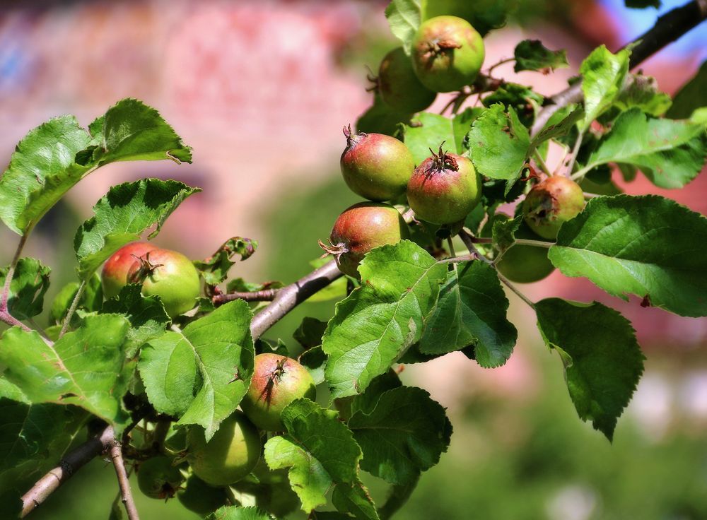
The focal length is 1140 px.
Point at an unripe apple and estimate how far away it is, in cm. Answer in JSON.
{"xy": [363, 233], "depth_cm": 51.9}
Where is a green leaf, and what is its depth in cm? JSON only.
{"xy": [381, 315], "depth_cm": 48.9}
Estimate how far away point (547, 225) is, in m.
0.53
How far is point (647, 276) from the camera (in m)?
0.51
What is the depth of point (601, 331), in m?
0.53
